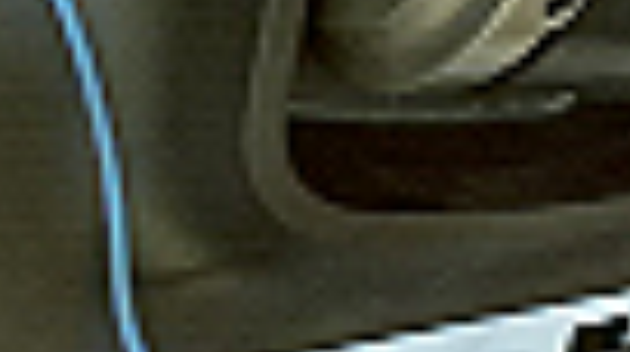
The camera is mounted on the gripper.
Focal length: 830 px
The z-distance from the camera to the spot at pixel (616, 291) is 33 centimeters.
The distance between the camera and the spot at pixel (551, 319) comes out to 31 centimeters.
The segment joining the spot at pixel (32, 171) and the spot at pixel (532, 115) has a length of 19 centimeters.
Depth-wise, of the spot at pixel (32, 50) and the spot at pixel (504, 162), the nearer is the spot at pixel (32, 50).
